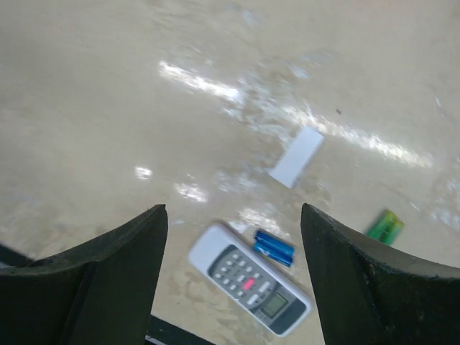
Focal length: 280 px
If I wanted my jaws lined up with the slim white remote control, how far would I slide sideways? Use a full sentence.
Relative to the jaws, the side-to-side position of the slim white remote control is 0.8 centimeters to the right.
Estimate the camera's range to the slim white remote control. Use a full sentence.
The slim white remote control appears at a camera distance of 28.9 centimeters.
